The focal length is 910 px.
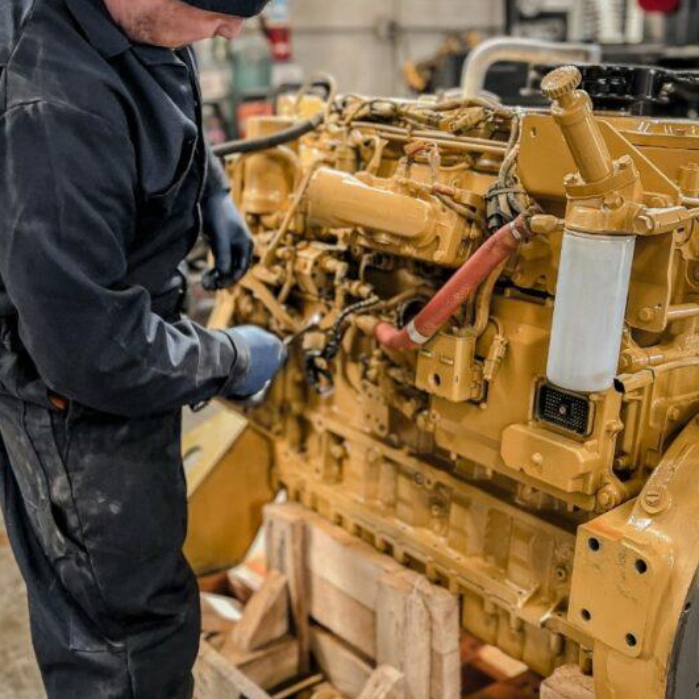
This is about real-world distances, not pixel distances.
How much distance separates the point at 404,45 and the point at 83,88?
23.2ft

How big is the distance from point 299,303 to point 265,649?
92 cm

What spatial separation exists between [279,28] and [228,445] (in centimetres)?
504

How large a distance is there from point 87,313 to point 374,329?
76 centimetres

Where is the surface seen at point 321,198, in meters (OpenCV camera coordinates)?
(-0.06, -0.33, 1.97)

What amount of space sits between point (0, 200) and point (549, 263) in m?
0.97

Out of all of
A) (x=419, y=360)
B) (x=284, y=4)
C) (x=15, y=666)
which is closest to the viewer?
(x=419, y=360)

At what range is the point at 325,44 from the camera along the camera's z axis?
7541 millimetres

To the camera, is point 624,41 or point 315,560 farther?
point 624,41

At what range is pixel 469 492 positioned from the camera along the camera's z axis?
77.9 inches

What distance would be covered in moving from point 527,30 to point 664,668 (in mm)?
7660

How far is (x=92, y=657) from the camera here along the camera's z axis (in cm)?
159

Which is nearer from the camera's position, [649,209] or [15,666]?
[649,209]

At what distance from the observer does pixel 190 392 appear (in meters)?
1.53

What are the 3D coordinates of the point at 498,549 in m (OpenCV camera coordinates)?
(0.32, 0.43, 1.96)

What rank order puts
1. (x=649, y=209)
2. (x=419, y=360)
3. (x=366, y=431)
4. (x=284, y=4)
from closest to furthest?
(x=649, y=209)
(x=419, y=360)
(x=366, y=431)
(x=284, y=4)

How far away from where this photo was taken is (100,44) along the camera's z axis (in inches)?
53.0

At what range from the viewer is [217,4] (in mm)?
1322

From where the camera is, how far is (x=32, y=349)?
1.35 metres

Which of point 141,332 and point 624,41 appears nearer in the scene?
point 141,332

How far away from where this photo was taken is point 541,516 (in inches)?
72.9

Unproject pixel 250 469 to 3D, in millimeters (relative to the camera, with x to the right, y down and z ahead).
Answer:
(-283, 343, 2588)

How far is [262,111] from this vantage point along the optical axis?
613 centimetres
